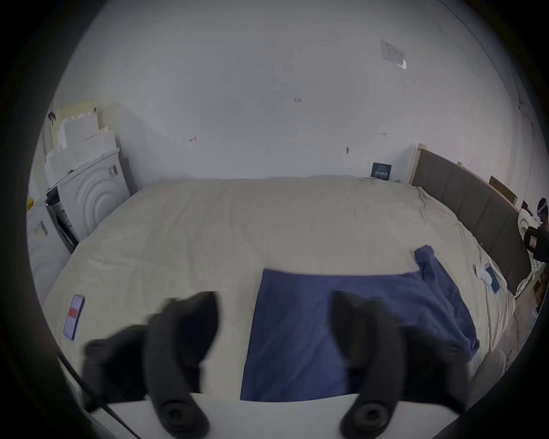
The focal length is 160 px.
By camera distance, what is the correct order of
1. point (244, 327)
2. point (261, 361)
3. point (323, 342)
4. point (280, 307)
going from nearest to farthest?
point (261, 361)
point (323, 342)
point (244, 327)
point (280, 307)

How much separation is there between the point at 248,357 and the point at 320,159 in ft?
3.376

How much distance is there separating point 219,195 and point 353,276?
2.166ft

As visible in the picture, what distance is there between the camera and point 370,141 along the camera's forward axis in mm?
880

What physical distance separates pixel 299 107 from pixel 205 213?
30.13 inches

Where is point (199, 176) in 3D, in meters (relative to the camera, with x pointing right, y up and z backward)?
(-0.511, 0.297, -0.999)

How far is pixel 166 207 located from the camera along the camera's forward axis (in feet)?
2.117

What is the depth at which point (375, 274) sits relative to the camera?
0.368 m

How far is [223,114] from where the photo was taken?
787 mm

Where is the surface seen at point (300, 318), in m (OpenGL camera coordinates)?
(0.052, -0.203, -0.291)

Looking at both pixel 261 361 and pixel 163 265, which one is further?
pixel 163 265

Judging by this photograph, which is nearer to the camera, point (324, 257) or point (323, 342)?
point (323, 342)

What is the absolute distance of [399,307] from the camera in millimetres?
273

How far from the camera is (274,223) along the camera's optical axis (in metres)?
0.559

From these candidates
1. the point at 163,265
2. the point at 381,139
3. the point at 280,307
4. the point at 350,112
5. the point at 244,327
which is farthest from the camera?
the point at 381,139

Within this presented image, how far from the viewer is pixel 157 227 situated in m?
0.522

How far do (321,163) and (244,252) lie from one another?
797 millimetres

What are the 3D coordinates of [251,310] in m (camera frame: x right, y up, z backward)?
(-0.051, -0.191, -0.307)

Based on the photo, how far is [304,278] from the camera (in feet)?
1.214

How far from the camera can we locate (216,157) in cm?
93.7

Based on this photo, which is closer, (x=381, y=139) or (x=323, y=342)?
(x=323, y=342)

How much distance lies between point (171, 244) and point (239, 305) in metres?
0.312

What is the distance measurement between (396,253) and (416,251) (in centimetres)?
8.1
